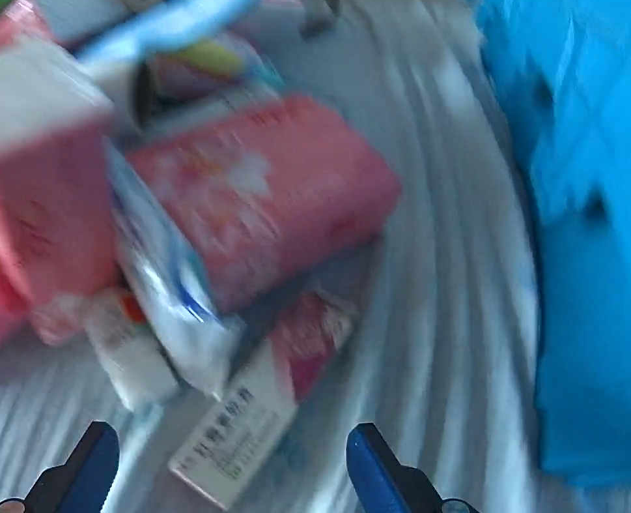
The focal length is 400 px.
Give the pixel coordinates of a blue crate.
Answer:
(630, 171)

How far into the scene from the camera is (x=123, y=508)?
0.129 metres

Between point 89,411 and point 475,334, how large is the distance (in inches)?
7.88

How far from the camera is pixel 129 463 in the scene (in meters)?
0.141

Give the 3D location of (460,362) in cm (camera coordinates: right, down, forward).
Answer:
(7.7, 5.1, 19.5)

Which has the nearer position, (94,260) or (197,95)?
(94,260)

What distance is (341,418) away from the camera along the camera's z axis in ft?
0.560

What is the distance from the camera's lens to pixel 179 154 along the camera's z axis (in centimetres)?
17.0

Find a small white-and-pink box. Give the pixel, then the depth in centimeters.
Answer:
[252, 412], 15.8 centimeters

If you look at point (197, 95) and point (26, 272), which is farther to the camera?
point (197, 95)

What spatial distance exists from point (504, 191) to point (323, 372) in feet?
0.641

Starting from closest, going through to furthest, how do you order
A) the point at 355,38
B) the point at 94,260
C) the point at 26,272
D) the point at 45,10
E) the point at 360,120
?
the point at 26,272 < the point at 94,260 < the point at 45,10 < the point at 360,120 < the point at 355,38

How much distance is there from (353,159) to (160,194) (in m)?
0.089

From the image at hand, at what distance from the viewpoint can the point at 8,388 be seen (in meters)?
0.145

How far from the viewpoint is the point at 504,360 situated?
200mm

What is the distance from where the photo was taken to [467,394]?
7.33 inches

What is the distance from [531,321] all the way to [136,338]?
8.49 inches

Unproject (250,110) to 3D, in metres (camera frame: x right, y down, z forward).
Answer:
(-0.030, -0.075, 0.194)

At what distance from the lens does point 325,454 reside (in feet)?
0.527
